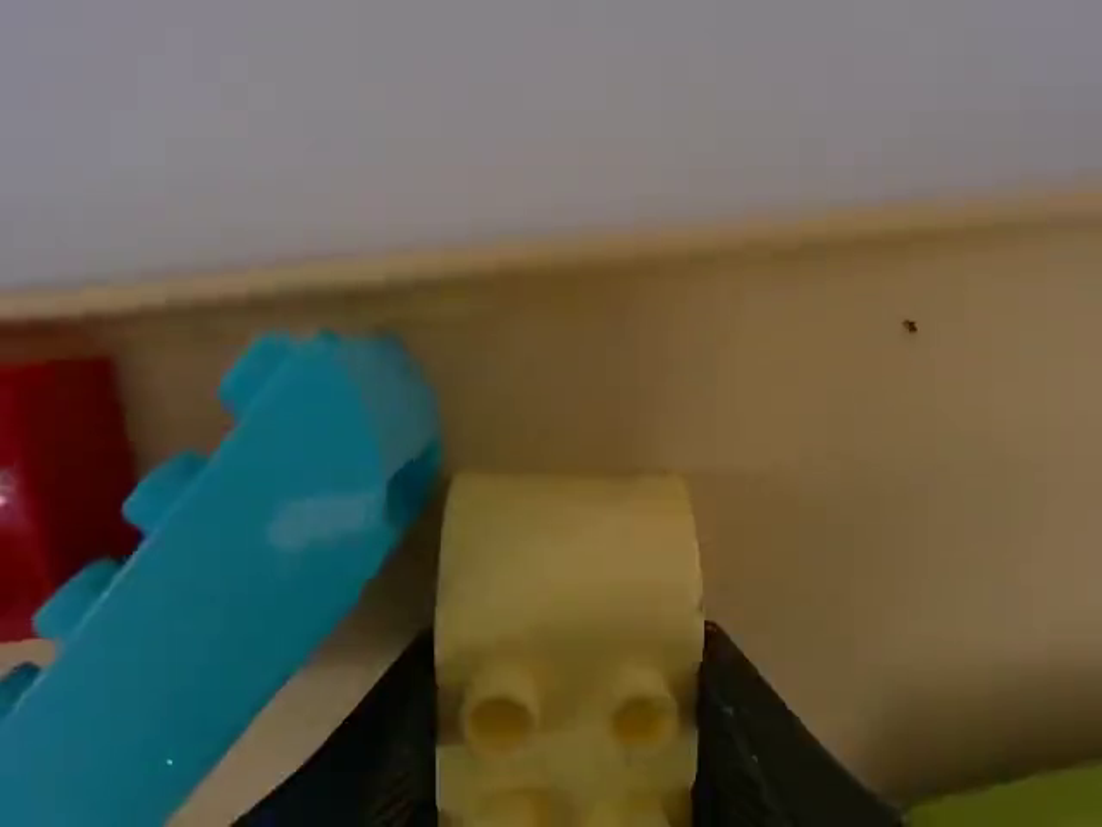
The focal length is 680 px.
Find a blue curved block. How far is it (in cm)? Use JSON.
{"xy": [269, 533], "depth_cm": 6.5}
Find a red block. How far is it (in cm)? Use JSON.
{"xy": [66, 466], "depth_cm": 8.1}
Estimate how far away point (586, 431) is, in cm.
9.8
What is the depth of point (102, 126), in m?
0.09
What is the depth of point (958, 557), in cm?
10.2
